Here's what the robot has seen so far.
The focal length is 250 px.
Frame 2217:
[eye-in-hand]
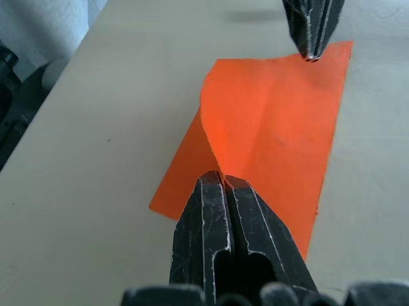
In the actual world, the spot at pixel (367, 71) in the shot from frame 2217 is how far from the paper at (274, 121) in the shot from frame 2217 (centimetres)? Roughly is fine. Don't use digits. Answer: Eight centimetres.
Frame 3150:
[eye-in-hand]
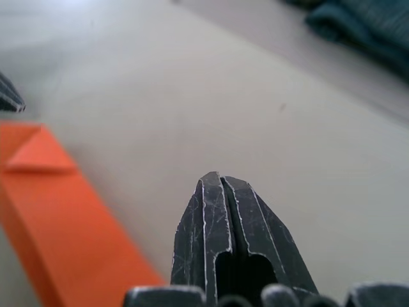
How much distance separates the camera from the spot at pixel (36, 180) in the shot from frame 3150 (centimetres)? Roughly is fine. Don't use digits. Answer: Thirteen centimetres.
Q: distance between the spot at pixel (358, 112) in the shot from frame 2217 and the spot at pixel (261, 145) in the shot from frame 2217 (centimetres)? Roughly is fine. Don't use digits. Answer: Six centimetres.
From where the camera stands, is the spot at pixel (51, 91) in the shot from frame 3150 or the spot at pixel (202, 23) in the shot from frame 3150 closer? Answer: The spot at pixel (51, 91) in the shot from frame 3150.
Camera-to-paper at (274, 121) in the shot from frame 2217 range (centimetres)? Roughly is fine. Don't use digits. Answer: Fourteen centimetres.
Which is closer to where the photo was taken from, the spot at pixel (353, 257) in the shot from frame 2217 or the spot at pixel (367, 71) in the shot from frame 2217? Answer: The spot at pixel (353, 257) in the shot from frame 2217.
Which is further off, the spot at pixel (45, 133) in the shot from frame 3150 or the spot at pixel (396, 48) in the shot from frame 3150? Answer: The spot at pixel (396, 48) in the shot from frame 3150.
